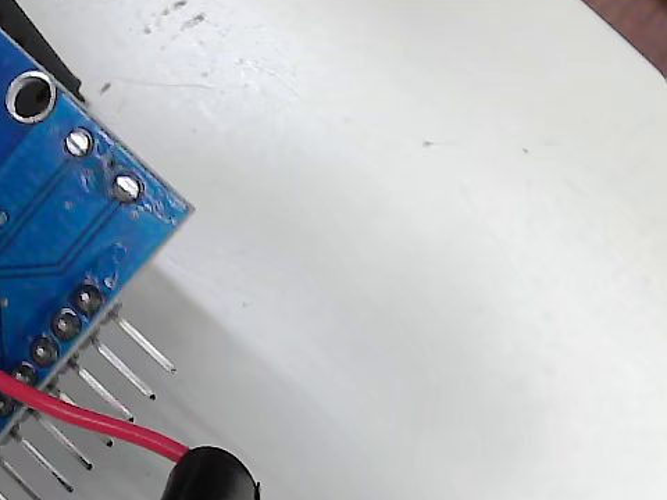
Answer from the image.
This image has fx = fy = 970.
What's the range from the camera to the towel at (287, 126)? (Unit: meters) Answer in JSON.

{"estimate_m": null}

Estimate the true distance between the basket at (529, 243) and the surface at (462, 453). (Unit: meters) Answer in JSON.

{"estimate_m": null}

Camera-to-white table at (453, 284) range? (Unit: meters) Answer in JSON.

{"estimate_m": 0.162}

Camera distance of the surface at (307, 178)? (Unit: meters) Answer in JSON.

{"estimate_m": 0.163}

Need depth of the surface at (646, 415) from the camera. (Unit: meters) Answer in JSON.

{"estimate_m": 0.162}

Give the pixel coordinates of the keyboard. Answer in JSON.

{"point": null}

